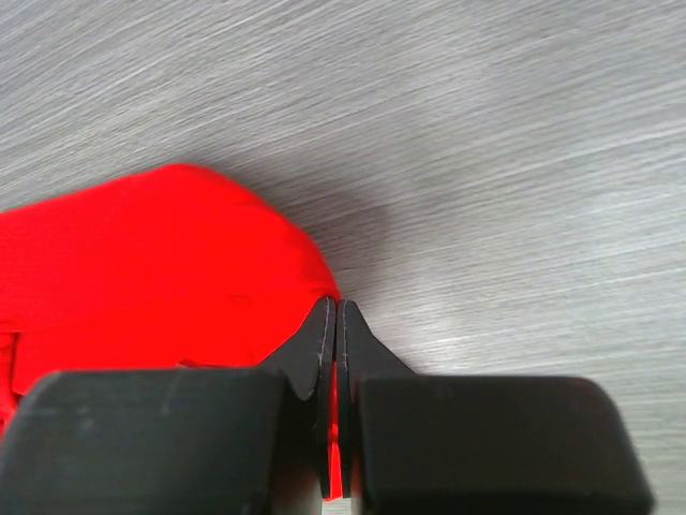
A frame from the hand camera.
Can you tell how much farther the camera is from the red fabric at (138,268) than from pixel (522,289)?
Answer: Roughly 2.3 inches.
